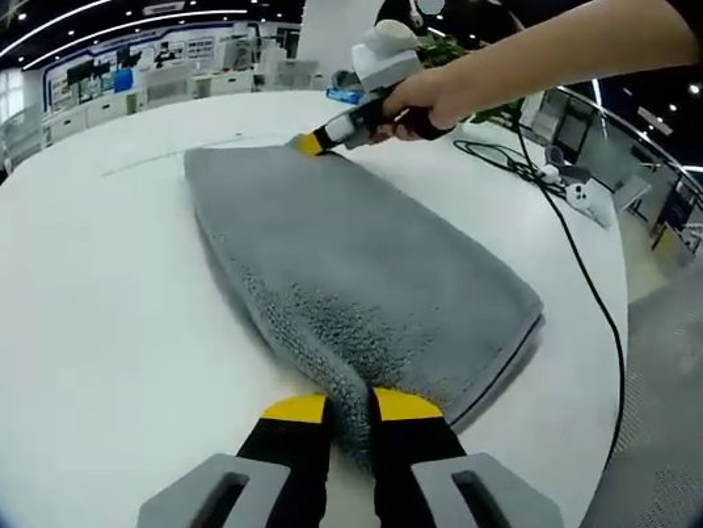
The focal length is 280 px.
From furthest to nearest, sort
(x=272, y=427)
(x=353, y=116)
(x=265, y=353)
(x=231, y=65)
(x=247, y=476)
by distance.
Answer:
(x=231, y=65) > (x=353, y=116) > (x=265, y=353) > (x=272, y=427) > (x=247, y=476)

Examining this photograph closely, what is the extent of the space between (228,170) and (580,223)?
57.8 centimetres

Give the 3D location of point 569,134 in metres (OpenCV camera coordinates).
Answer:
(4.768, -2.874, 4.204)

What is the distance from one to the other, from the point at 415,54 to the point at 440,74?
4.3 centimetres

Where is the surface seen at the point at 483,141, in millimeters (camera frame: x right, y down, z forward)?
(408, -385, 739)

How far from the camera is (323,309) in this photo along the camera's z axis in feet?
0.457

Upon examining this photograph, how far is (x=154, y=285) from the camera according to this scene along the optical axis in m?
0.151

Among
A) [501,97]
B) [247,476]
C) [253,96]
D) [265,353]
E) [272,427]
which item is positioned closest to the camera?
[247,476]

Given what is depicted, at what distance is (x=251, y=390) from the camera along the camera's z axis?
0.117 meters

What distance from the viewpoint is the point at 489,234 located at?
273 mm

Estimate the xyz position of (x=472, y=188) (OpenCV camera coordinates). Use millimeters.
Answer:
(178, -112, 372)

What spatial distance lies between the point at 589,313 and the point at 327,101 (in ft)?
2.845

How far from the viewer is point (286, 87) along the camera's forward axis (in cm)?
231.5

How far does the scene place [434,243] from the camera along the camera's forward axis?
0.197 m

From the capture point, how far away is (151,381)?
10.6 cm

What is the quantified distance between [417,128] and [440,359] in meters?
0.239

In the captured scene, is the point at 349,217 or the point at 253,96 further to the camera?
the point at 253,96

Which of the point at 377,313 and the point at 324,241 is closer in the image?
the point at 377,313

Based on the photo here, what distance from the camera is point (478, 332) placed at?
14.0 centimetres

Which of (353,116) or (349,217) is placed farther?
(353,116)

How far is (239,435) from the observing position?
0.325 feet

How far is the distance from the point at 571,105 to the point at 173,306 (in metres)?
7.080

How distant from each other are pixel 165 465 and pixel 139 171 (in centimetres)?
35.3
